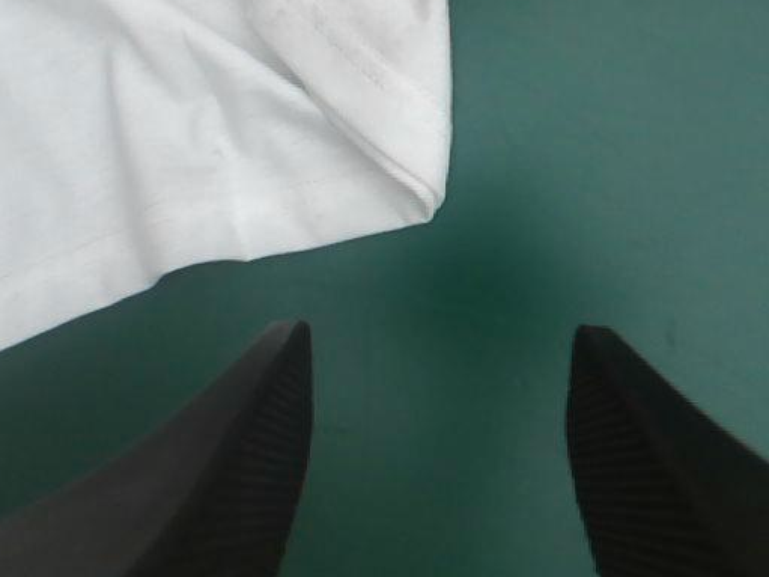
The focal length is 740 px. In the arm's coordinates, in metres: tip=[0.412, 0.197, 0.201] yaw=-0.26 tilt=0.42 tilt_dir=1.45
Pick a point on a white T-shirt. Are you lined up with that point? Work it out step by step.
White T-shirt: pixel (200, 42)
Going straight down, the gripper lands at: (455, 304)
Error right in the picture ≈ -0.083 m
Error up in the picture ≈ 0.081 m
Picture right, in the arm's axes = (cos(yaw), sin(yaw)) = (cos(-0.26), sin(-0.26)) = (0.966, -0.257)
Picture up, in the arm's axes = (-sin(yaw), cos(yaw)) = (0.257, 0.966)
Move = error right * picture right + error up * picture up = -0.083 * (0.966, -0.257) + 0.081 * (0.257, 0.966) = (-0.059, 0.100) m
Goal = tip + move = (0.412, 0.197) + (-0.059, 0.100) = (0.353, 0.297) m
Length of the move = sqrt((-0.059)^2 + 0.100^2) = 0.116 m
Lined up (within 0.02 m)? 0.116 >= 0.02, so no
